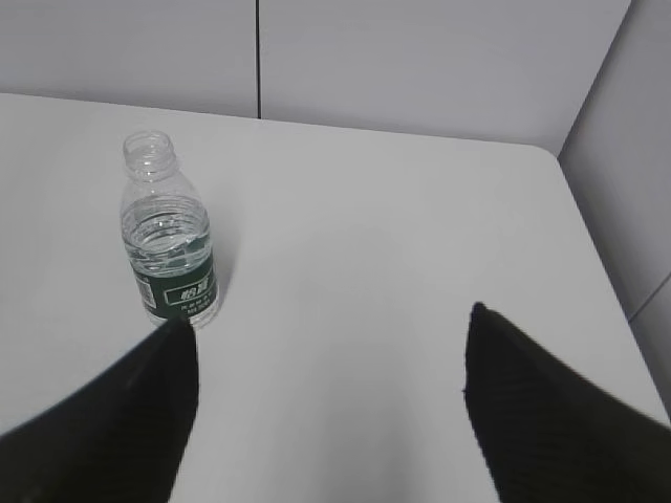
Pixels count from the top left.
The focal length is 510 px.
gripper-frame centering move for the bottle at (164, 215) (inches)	left 4, down 2
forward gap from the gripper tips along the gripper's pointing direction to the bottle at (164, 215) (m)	0.22
